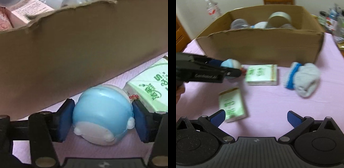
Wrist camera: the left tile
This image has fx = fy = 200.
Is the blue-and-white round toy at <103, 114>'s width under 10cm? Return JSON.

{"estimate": true}

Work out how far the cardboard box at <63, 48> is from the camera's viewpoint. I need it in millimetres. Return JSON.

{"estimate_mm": 115}

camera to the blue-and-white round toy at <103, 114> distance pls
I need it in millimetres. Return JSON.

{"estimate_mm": 118}

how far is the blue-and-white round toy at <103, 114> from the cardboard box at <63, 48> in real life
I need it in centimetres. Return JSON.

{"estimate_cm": 4.7}

